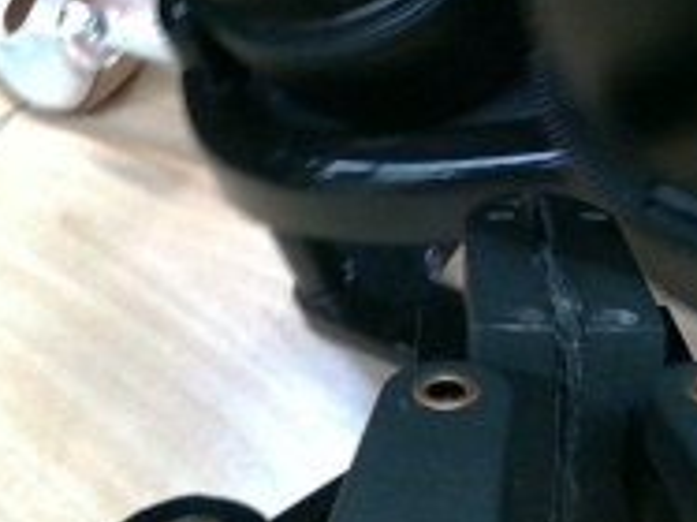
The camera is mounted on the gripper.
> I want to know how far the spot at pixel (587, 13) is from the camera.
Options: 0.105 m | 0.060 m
0.105 m
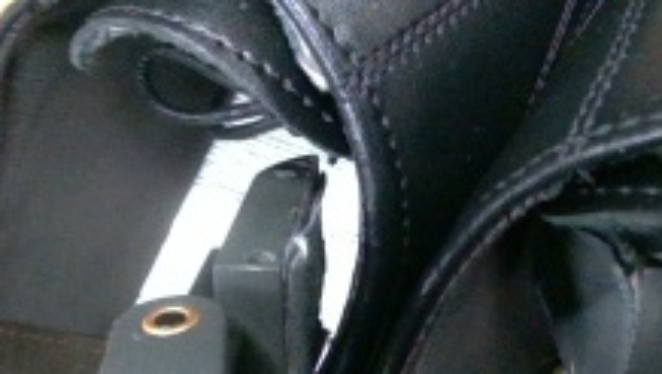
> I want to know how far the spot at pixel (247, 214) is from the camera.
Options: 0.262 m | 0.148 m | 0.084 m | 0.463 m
0.084 m
